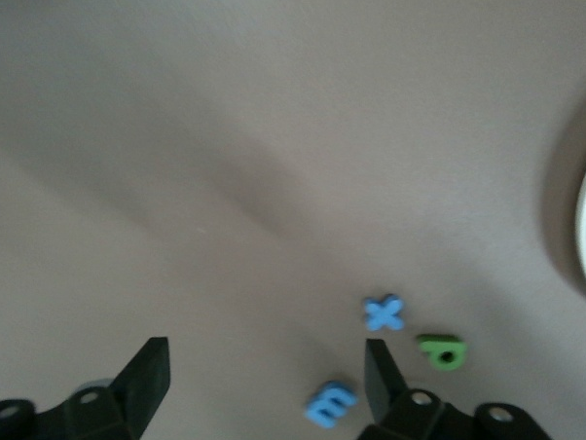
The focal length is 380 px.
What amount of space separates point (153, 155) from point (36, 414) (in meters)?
0.176

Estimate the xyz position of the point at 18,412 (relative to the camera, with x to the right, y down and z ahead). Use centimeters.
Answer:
(-7.3, 5.1, 9.9)

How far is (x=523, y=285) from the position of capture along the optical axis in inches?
10.41

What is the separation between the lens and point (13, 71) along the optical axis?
0.782ft

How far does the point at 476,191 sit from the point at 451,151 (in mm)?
32

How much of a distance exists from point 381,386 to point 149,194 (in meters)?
0.198

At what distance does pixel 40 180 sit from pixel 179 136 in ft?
0.343

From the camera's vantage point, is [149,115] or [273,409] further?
[273,409]

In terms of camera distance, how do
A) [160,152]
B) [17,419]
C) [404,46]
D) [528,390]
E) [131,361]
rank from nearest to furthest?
[17,419] < [131,361] < [404,46] < [160,152] < [528,390]

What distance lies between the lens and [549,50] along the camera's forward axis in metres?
0.223

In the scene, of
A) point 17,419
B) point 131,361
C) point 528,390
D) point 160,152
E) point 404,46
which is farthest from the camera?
point 528,390

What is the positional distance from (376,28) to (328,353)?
0.740ft

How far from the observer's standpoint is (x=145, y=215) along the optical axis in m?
0.261

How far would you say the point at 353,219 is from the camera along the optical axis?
0.840 feet

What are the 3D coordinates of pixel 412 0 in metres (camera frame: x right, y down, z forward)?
(0.070, -0.128, 0.219)

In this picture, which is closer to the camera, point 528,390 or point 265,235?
point 265,235

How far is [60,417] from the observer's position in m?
0.105

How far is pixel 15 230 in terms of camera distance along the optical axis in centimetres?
26.8

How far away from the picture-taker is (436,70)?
0.228 m

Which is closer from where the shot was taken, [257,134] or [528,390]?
[257,134]

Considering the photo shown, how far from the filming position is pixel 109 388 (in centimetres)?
11.3

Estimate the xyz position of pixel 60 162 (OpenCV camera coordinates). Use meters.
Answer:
(-0.158, -0.039, 0.253)

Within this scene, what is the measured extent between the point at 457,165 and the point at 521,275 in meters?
0.093
